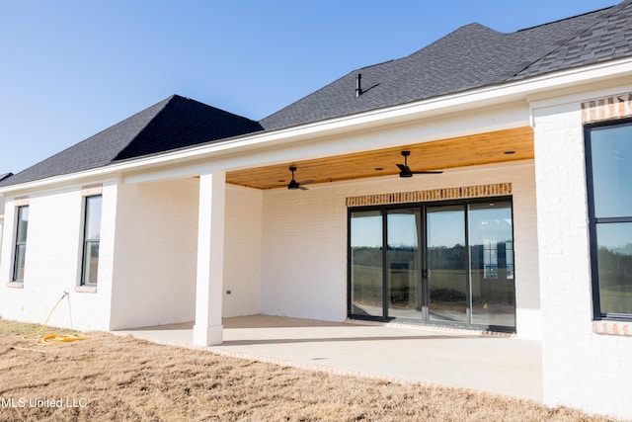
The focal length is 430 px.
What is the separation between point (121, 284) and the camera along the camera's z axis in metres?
8.42

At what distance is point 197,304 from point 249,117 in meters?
8.15

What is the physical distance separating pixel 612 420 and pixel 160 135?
376 inches

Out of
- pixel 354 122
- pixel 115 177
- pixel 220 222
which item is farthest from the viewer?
pixel 115 177

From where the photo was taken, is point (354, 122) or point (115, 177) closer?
point (354, 122)

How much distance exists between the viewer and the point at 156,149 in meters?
9.57

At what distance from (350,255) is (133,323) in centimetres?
469

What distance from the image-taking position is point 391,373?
5.08 metres

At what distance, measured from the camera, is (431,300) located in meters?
8.57

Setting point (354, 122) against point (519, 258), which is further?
point (519, 258)

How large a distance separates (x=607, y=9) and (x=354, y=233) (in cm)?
636

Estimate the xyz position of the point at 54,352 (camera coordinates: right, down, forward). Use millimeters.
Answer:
(-3890, 2103, 6461)

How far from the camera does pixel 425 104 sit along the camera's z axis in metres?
4.89

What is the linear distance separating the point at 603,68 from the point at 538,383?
3210 millimetres

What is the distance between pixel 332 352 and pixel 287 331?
2132 millimetres

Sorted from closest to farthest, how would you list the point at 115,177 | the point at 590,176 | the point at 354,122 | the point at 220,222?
the point at 590,176 < the point at 354,122 < the point at 220,222 < the point at 115,177

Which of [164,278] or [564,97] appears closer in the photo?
[564,97]

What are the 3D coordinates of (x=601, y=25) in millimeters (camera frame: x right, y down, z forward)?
(3102, -2015, 4707)

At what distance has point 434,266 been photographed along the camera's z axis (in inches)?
339

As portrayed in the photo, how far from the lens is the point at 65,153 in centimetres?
1123

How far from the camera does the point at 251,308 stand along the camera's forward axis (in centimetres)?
1088

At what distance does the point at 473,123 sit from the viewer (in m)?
4.89

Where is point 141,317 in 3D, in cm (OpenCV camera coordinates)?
(-350, 214, 870)
